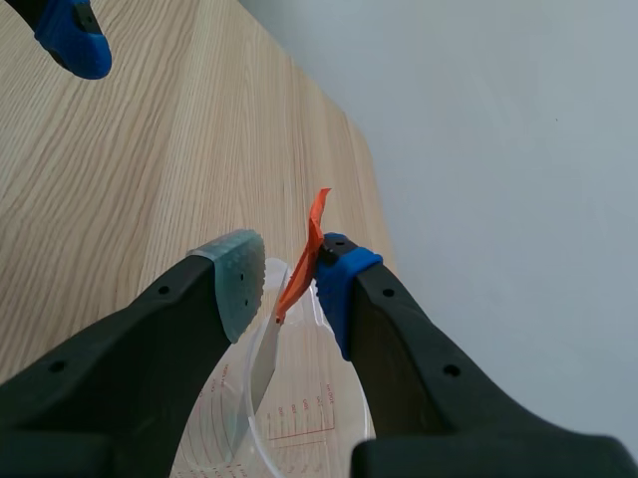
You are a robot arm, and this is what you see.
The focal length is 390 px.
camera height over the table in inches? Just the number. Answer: 8.7
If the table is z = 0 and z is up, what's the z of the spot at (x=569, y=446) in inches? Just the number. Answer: 8.4
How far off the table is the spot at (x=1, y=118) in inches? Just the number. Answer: 0.0
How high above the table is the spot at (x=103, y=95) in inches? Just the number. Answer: 0.0
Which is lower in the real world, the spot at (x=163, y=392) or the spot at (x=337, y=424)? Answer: spot at (x=337, y=424)
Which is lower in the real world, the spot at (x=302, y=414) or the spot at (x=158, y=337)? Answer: spot at (x=302, y=414)
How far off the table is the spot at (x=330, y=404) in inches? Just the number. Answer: 2.9
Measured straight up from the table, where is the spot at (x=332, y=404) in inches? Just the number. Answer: 2.9
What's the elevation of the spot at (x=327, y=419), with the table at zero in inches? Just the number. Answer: 2.7
